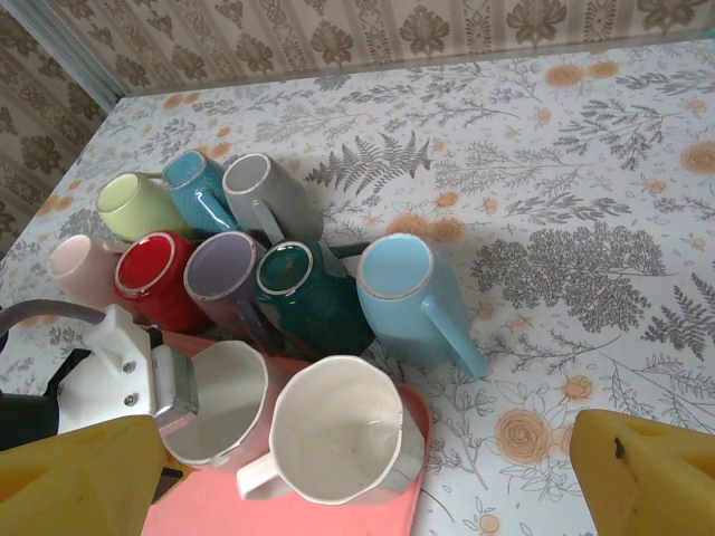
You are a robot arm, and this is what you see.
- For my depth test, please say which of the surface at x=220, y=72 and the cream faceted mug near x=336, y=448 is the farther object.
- the surface at x=220, y=72
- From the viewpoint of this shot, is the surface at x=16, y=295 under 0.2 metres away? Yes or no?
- no
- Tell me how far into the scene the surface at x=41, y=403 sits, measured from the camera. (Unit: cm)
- 24.1 centimetres
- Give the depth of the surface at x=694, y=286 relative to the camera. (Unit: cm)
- 34.0 centimetres
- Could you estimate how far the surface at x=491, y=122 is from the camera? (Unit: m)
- 0.497 metres
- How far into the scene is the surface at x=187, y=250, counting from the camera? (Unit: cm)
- 42.7 centimetres
